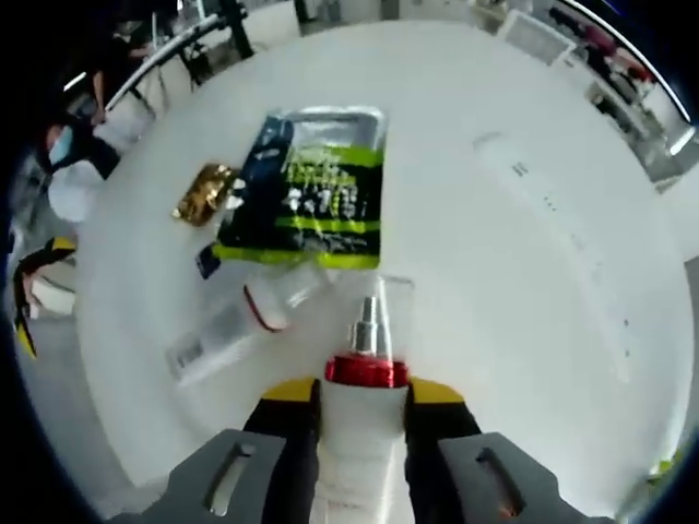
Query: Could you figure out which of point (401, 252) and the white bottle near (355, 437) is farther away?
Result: point (401, 252)
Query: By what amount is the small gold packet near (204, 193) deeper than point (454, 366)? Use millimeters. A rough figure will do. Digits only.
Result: 37
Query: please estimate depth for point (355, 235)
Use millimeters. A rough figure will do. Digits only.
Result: 142
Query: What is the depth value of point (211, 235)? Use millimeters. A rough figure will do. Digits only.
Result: 147
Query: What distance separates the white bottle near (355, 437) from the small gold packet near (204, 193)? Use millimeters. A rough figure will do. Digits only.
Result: 210
